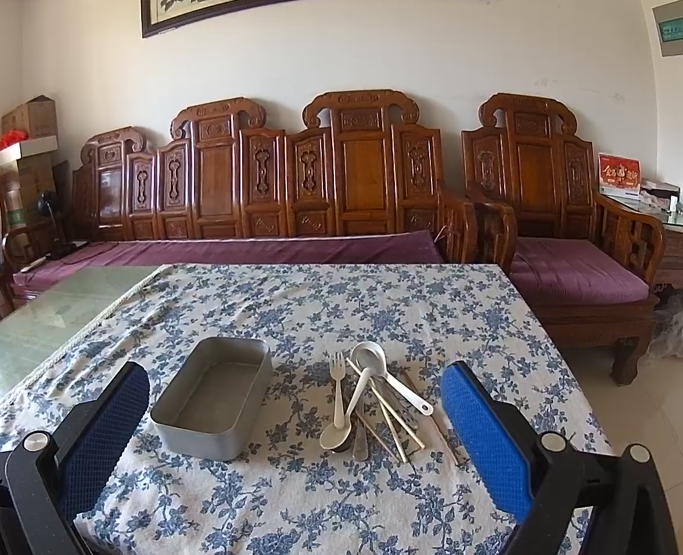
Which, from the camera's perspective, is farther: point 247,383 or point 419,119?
point 419,119

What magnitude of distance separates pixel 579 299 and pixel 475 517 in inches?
36.23

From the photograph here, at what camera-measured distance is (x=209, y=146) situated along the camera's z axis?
5.241 feet

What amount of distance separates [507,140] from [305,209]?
998 millimetres

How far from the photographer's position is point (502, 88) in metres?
1.395

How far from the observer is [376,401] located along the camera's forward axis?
499 mm

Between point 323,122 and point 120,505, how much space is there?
1.585 m

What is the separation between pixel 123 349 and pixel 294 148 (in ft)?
4.029

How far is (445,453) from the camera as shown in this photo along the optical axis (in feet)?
1.316

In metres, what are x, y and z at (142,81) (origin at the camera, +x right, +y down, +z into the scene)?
(-1.066, -1.088, 1.533)

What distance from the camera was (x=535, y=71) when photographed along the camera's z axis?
1333 mm

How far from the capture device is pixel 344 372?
0.557 m

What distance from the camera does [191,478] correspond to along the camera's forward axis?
0.361 m

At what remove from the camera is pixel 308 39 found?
1.410 meters

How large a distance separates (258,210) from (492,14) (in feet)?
4.964

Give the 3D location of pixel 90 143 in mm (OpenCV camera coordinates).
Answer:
(-1485, -809, 1655)

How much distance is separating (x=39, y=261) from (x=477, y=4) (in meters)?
2.583

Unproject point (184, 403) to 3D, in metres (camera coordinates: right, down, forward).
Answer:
(-0.232, 0.193, 0.481)

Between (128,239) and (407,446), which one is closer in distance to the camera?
(407,446)

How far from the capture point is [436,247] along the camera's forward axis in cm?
142.0

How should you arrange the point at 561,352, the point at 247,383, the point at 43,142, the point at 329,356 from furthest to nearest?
the point at 43,142 > the point at 561,352 > the point at 329,356 > the point at 247,383

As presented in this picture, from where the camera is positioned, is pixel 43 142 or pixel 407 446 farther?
pixel 43 142

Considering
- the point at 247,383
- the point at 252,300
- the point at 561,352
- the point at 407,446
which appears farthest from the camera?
the point at 561,352
